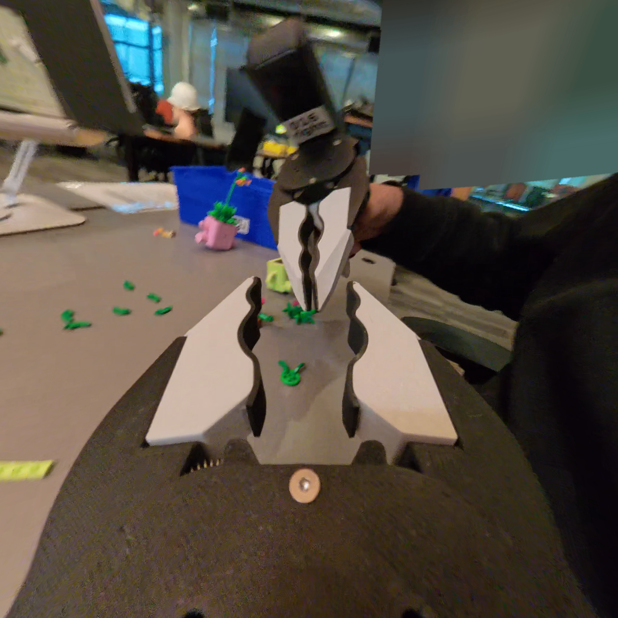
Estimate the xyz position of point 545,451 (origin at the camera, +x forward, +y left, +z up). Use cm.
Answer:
(16.2, -14.8, -8.9)

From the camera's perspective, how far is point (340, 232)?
19.4 centimetres

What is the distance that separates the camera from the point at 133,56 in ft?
16.278

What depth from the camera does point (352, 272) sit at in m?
0.547

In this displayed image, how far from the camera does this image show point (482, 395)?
232 mm

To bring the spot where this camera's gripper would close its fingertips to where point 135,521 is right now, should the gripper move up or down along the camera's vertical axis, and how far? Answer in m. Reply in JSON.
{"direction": "down", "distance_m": 0.052}

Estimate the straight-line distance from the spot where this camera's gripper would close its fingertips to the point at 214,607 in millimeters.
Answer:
130

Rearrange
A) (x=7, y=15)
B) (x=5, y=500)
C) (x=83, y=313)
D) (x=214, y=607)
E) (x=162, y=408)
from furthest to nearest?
(x=7, y=15), (x=83, y=313), (x=5, y=500), (x=162, y=408), (x=214, y=607)

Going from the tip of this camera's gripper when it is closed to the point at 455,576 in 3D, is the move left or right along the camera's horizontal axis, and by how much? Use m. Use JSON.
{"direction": "right", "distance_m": 0.023}

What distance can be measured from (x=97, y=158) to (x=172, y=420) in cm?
539.1

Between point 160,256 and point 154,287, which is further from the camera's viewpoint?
point 160,256

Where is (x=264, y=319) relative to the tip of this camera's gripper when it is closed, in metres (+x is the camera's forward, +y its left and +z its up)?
(0.147, 0.051, -0.026)

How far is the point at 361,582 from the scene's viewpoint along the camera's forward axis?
3.9cm

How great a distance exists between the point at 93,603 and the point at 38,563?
16mm

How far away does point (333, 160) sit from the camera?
218 mm

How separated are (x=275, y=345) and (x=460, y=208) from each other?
0.895ft

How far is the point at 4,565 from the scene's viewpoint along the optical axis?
0.120 metres

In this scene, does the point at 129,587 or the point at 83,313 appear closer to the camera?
the point at 129,587

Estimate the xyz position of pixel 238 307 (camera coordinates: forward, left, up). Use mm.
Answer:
(109, 30, 0)

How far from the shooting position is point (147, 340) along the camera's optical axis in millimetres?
255

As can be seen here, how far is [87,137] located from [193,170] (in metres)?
0.193

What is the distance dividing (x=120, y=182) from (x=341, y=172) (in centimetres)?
396.2

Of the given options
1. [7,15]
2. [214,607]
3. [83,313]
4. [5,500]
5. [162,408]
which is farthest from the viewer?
[7,15]

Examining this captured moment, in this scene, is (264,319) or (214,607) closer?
(214,607)

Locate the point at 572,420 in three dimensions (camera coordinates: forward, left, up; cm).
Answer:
(15.9, -16.1, -6.9)

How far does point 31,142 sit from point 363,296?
538mm

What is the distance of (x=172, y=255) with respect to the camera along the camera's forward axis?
1.371 feet
